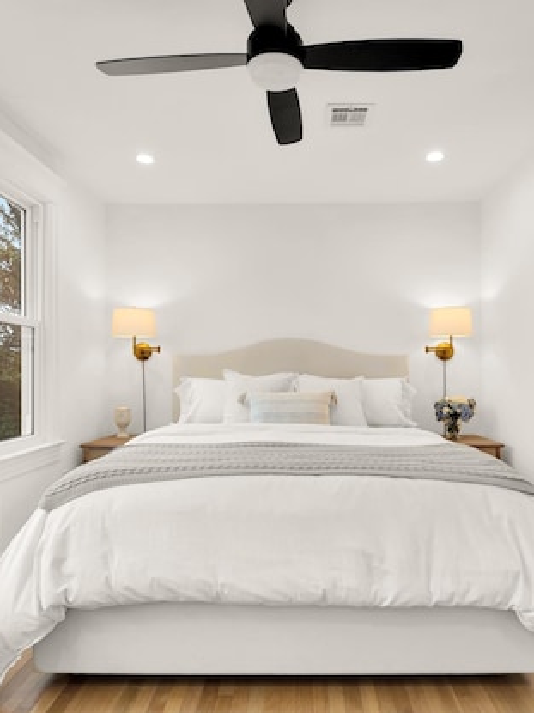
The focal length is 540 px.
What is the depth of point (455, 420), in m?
3.803
